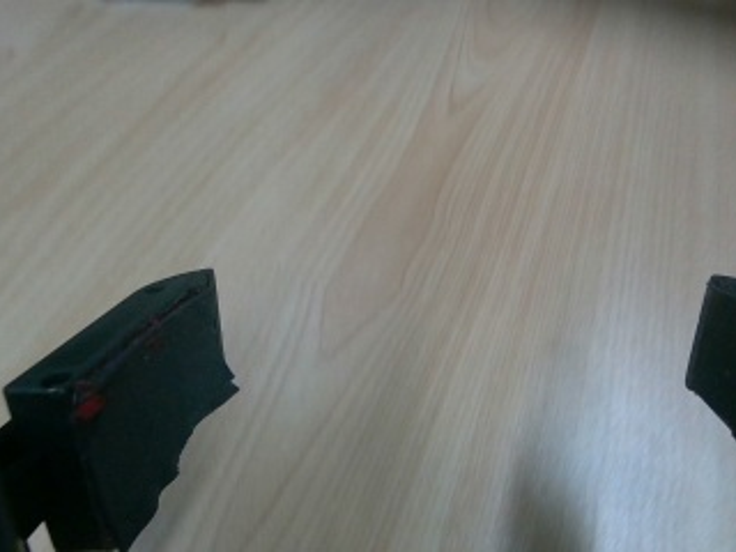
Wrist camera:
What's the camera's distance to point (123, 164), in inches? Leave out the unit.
8.1
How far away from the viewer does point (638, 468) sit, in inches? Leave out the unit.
4.8
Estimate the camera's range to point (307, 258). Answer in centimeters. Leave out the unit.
17.1
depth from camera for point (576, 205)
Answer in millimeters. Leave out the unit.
178
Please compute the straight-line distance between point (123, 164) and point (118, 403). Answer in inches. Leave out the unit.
6.4
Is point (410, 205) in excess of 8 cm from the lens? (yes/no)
yes
